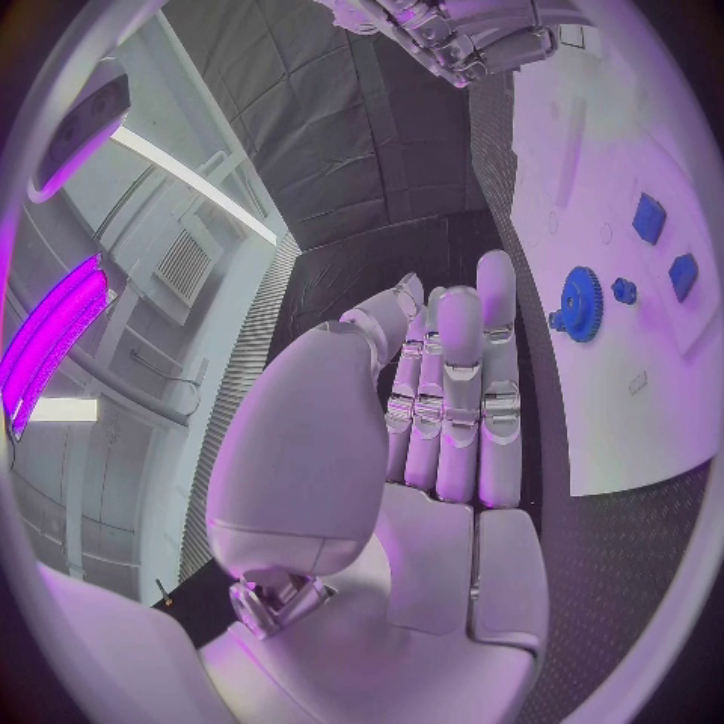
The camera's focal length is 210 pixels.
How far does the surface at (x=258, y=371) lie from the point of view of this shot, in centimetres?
About 107.5 cm

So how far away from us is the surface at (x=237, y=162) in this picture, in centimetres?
About 159.3 cm

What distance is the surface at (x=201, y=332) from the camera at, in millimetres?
About 1537 mm

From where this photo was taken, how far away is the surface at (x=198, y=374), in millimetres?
About 1307 mm

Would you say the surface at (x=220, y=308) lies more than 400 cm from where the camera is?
No

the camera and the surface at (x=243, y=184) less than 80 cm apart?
No

